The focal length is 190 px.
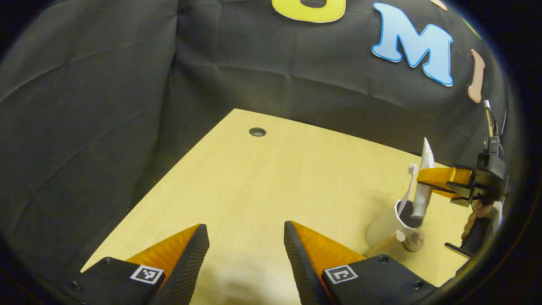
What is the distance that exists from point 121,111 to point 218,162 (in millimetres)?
527

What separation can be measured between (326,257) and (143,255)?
11.5 centimetres

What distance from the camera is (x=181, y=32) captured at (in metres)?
0.64

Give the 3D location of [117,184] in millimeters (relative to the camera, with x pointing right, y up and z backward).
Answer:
(-687, -175, -588)

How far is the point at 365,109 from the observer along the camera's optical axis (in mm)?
657

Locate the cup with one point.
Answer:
(391, 220)

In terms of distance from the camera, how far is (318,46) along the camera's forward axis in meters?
0.59

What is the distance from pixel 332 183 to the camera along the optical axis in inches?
16.92

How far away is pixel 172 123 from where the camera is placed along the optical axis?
0.94 m

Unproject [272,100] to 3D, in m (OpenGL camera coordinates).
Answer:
(0.012, 0.262, -0.771)

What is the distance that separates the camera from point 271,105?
78.8cm

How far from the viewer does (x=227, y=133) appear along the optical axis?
21.78 inches

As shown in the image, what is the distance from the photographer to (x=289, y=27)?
0.57 meters

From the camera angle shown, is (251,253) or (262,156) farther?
(262,156)

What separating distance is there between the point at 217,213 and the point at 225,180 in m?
0.10

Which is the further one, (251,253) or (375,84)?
(375,84)

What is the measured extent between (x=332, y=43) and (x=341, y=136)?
1.396 ft
